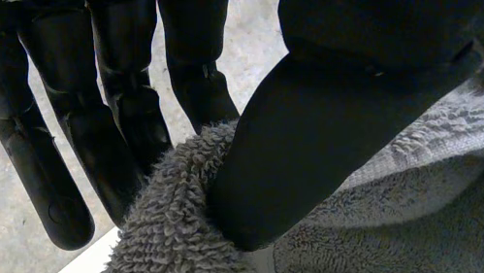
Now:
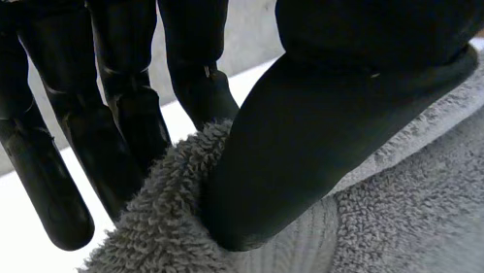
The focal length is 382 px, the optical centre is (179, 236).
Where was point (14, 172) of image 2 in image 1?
[81, 255]
